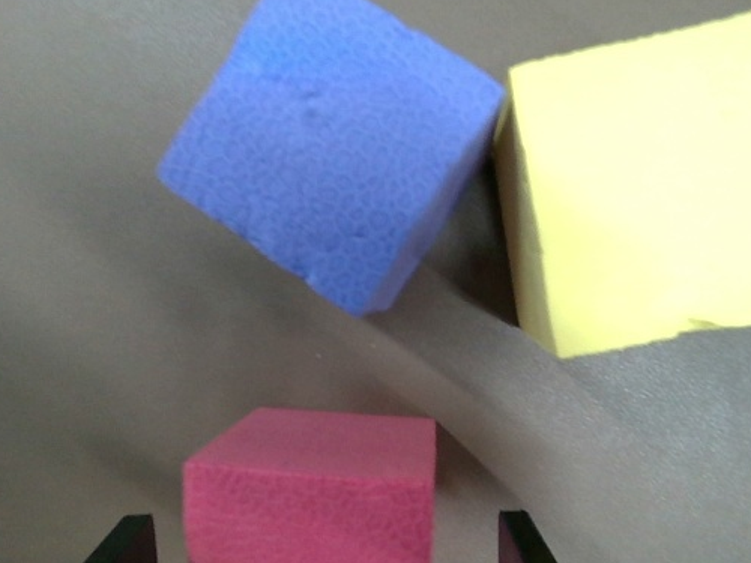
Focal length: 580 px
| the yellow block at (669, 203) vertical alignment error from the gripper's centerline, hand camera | 8.6 centimeters up. |
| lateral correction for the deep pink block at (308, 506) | 0.3 centimeters to the left. |
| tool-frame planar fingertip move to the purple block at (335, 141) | 0.4 centimeters to the right; 10.0 centimeters up. |
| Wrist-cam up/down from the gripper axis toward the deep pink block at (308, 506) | Up. |
